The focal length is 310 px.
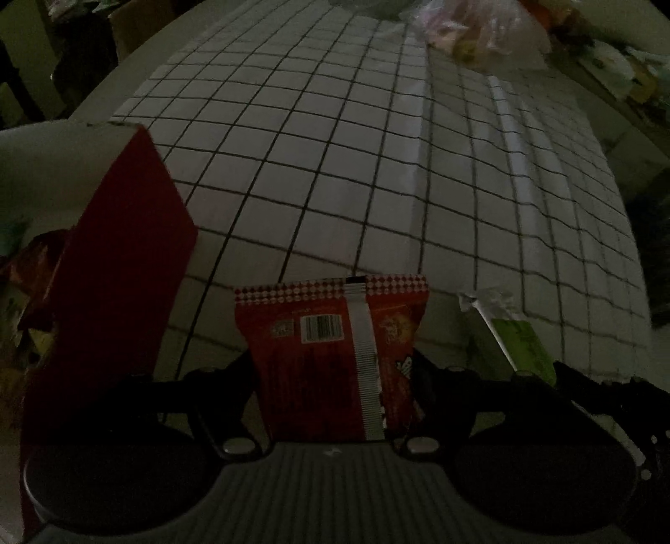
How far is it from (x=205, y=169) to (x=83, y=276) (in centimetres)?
16.7

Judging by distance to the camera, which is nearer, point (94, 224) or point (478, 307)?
point (94, 224)

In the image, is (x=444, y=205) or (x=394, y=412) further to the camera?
(x=444, y=205)

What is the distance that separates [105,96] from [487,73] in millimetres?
556

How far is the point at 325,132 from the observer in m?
0.27

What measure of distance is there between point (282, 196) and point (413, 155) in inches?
5.04

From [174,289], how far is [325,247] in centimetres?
11.1

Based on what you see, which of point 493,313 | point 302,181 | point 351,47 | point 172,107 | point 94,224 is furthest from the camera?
point 351,47

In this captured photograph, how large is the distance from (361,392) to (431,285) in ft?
0.39

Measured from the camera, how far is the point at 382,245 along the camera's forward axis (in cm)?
22.9

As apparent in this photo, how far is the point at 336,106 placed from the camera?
0.945 ft

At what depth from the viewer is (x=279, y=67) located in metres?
0.31

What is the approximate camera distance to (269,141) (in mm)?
259

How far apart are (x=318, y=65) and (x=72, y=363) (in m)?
0.38

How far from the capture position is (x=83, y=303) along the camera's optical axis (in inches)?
4.14

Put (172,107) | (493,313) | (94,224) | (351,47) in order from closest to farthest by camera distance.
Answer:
(94,224) → (493,313) → (172,107) → (351,47)

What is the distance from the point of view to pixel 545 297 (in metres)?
0.23

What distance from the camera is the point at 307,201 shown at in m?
0.24

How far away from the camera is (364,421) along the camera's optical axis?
12.3 cm

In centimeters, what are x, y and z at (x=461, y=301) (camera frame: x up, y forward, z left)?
(-1.6, 19.9, -8.7)

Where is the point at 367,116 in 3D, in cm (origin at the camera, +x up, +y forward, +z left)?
(16.2, 28.5, -3.5)

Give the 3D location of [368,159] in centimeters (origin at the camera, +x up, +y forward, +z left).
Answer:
(10.5, 26.1, -3.2)

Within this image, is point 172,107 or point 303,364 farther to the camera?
point 172,107
